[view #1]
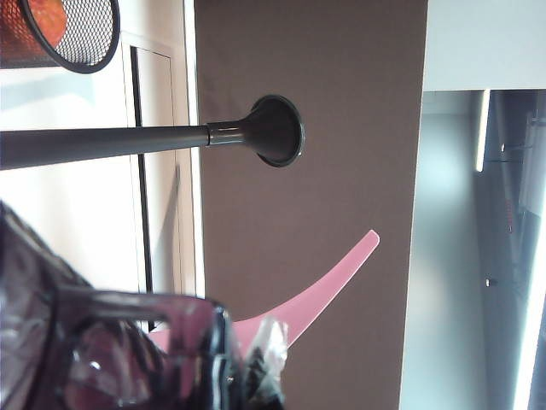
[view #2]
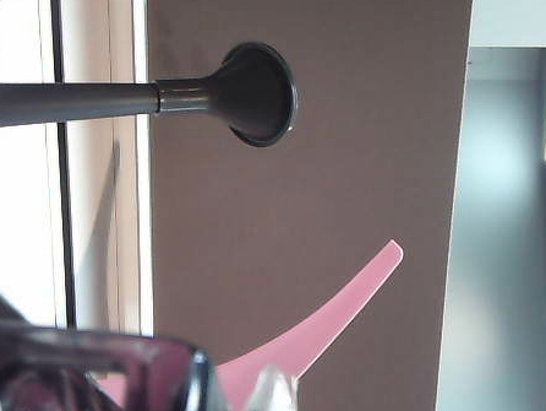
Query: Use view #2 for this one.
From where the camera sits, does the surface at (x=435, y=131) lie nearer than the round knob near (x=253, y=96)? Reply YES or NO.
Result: NO.
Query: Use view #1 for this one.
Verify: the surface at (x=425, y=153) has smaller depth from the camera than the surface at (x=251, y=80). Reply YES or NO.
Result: NO.
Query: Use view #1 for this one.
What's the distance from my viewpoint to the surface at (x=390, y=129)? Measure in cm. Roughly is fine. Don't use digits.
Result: Fifty-two centimetres.
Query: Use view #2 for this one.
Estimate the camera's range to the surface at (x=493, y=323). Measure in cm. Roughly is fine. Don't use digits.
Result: Three hundred seventy centimetres.
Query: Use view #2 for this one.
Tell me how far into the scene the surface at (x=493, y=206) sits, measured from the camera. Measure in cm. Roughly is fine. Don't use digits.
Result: Three hundred sixty-six centimetres.
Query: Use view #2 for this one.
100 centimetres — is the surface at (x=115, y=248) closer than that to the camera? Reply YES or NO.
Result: YES.
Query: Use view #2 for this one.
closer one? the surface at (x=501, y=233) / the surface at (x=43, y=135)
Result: The surface at (x=43, y=135).
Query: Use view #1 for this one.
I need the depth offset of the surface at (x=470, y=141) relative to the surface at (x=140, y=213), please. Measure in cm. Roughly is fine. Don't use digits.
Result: Three hundred three centimetres.
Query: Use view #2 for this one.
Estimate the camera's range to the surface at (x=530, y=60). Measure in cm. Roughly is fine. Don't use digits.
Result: Three hundred fifty-seven centimetres.
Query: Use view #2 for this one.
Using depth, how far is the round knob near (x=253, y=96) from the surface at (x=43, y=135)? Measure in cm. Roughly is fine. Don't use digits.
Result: Twenty-six centimetres.
